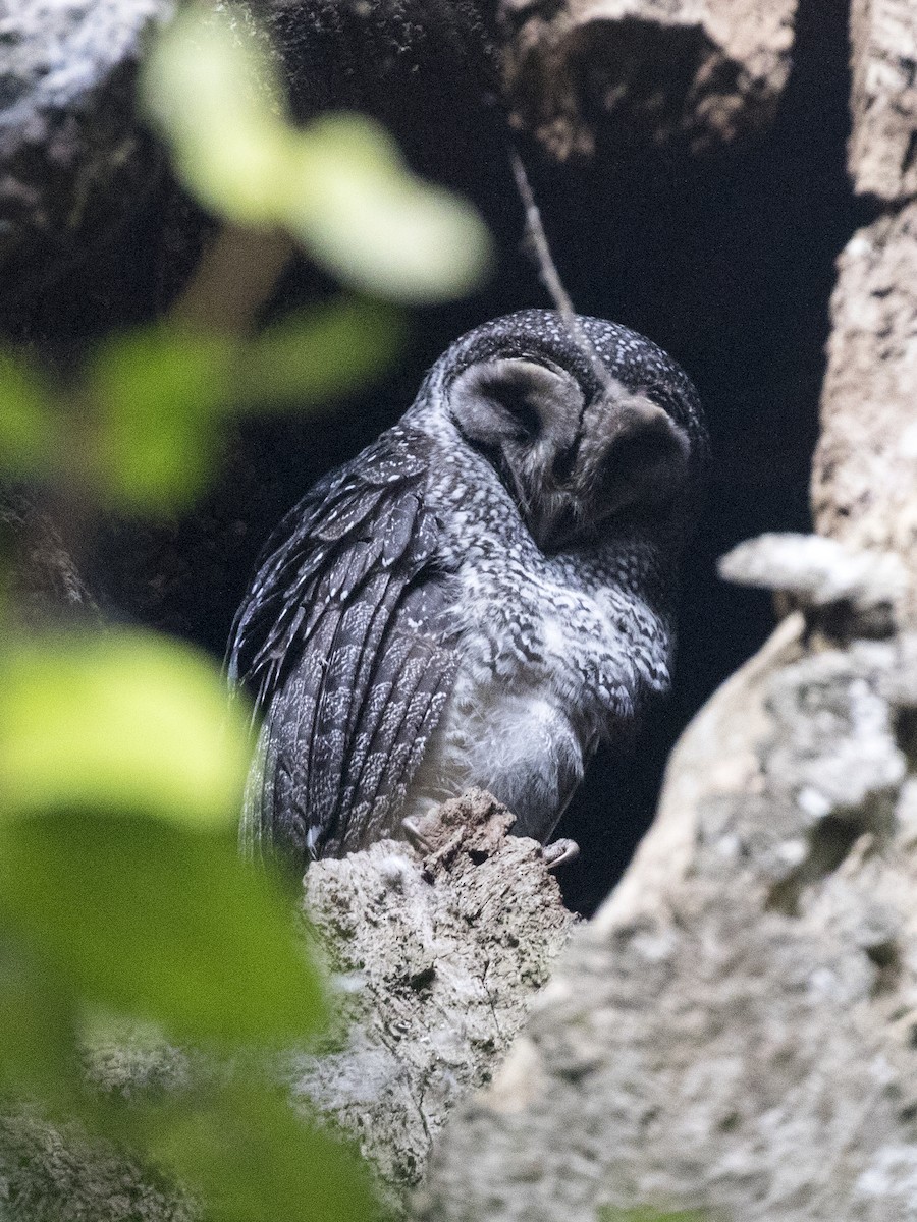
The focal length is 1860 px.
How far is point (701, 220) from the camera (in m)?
0.894
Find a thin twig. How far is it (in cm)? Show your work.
Location: (551, 269)
Edges: (509, 149), (603, 384)
Span in the image = √((603 - 509)² + (384 - 149)²) = 253 px
True span ≈ 12.2 cm
Depth = focal length × true span / span in the image = 1860 × 12.2 / 253 = 89.7 cm
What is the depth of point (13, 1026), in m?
0.386
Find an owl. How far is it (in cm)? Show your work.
Location: (473, 588)
Edges: (277, 851), (654, 348)
Span in the image = √((654 - 277)² + (851 - 348)²) = 629 px
True span ≈ 29.2 cm
Depth = focal length × true span / span in the image = 1860 × 29.2 / 629 = 86.3 cm
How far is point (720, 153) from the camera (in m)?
0.840
